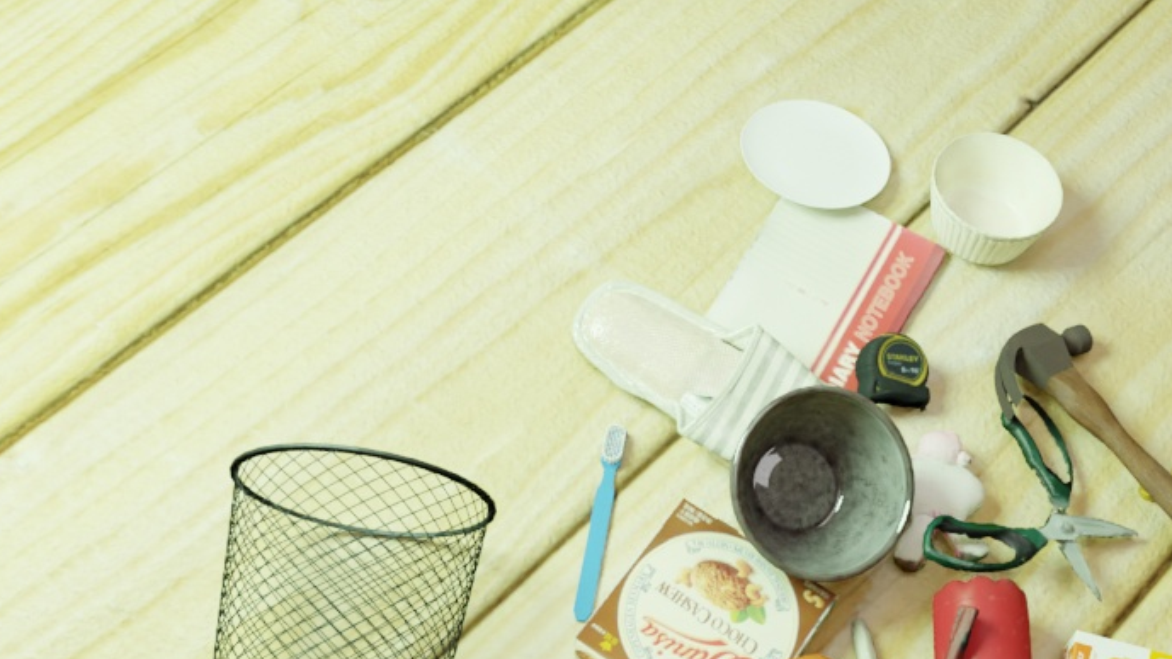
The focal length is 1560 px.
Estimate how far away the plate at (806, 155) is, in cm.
138.1
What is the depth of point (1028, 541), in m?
1.234
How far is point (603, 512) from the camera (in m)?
1.207
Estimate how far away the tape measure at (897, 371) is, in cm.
128.4
